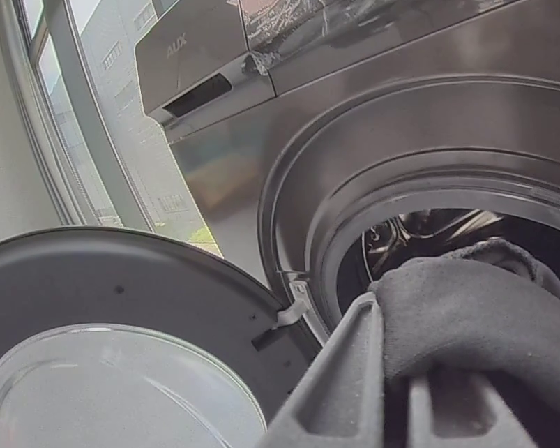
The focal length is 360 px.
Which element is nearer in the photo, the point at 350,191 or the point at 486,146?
the point at 486,146

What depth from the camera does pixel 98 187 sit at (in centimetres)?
283.4

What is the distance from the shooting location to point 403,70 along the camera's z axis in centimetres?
18.9

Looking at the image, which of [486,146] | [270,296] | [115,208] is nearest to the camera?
[486,146]

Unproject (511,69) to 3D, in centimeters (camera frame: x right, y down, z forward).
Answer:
(11.7, -7.5, 14.8)

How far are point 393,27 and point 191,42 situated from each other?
0.658ft

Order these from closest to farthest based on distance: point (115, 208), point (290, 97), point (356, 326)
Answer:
point (356, 326) → point (290, 97) → point (115, 208)

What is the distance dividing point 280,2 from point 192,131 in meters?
0.193

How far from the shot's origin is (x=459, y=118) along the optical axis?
18.7 cm

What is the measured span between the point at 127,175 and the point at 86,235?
2357 mm

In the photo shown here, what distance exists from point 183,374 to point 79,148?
3.057 m

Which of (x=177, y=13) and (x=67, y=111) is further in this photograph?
(x=67, y=111)

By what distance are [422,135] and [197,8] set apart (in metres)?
0.223

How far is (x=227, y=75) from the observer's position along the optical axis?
286 millimetres

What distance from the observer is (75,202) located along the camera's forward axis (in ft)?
11.116

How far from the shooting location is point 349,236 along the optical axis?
0.304 metres

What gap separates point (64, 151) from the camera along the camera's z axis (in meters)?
3.311

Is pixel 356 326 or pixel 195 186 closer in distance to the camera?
pixel 356 326

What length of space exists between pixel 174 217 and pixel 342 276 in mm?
1984

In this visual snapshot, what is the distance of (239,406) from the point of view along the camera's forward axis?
0.389 meters

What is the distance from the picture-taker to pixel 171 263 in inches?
14.00

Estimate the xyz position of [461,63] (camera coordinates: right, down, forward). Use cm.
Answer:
(9.6, -8.3, 16.4)

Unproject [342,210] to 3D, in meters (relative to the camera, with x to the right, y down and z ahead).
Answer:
(0.050, -0.010, 0.297)
